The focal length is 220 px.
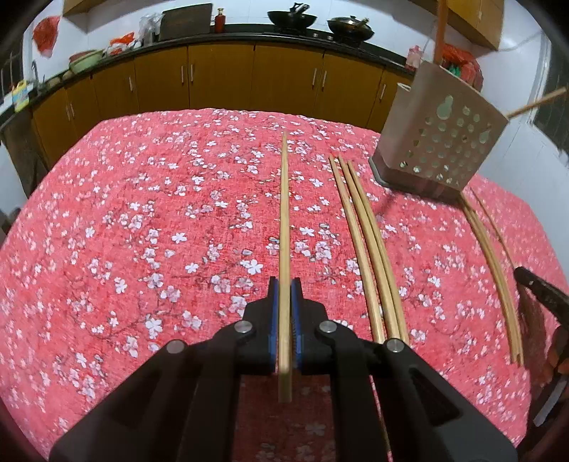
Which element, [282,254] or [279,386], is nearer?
[279,386]

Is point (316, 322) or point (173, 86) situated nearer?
point (316, 322)

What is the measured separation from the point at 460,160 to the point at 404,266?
149 mm

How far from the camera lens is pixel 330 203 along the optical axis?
185mm

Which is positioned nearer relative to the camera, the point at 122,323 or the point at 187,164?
the point at 122,323

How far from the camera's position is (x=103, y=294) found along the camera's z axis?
0.10 m

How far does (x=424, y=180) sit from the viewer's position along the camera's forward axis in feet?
0.67

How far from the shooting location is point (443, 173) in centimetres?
19.3

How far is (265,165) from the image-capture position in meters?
0.21

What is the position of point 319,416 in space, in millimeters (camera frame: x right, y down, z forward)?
(19, 97, 83)

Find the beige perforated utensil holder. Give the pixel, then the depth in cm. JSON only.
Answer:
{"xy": [441, 141], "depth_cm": 16.2}

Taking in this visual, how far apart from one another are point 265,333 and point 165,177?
0.17m

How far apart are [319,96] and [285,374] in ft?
4.44

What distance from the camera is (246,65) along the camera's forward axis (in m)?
0.93

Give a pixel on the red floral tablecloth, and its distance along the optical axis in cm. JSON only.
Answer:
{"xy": [160, 231], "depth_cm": 14.3}

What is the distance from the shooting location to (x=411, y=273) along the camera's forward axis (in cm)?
14.9

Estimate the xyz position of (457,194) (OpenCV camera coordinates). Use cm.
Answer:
(22.6, -4.8, 21.6)

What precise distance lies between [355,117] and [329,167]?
1264 millimetres

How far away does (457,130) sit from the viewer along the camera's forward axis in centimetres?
14.7
